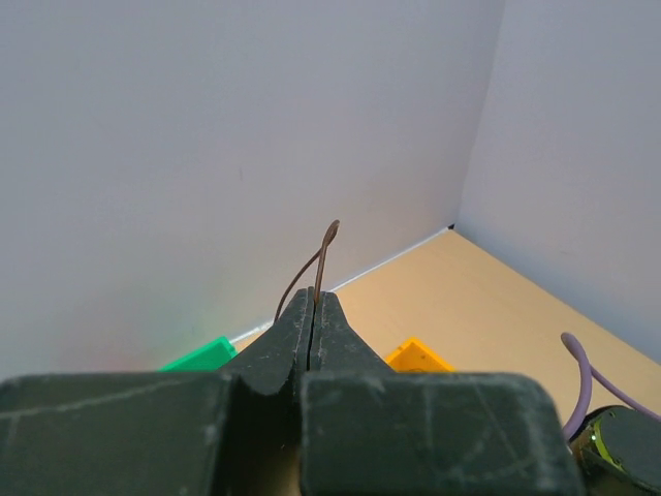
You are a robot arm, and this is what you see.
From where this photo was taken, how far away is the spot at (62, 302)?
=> 20.2 in
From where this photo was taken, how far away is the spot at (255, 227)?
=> 25.1 in
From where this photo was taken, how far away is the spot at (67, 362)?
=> 22.4 in
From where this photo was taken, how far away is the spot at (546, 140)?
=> 29.3 in
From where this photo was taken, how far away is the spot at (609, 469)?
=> 10.9 in
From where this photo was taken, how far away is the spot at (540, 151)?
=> 30.0 in
